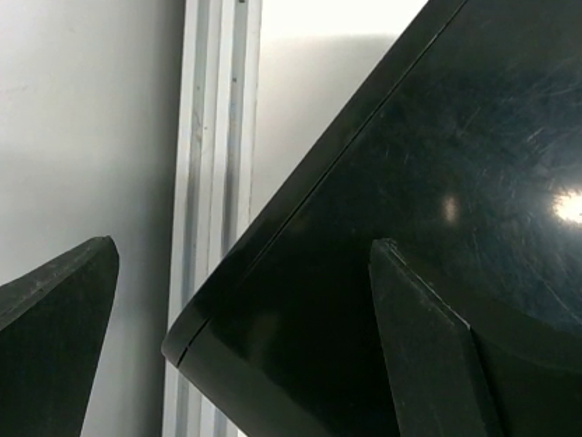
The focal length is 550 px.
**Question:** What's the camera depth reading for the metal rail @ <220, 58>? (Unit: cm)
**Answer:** 38.5 centimetres

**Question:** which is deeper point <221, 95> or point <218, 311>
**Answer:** point <221, 95>

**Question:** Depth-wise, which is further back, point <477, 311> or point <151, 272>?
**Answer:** point <151, 272>

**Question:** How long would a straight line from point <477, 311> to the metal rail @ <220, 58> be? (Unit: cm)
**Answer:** 32.9 centimetres

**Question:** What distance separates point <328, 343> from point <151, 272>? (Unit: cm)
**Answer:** 32.4 centimetres

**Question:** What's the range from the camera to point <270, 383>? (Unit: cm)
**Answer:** 15.7 centimetres

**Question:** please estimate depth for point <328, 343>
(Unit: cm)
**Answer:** 15.4 centimetres

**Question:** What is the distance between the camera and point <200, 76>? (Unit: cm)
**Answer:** 40.1 centimetres

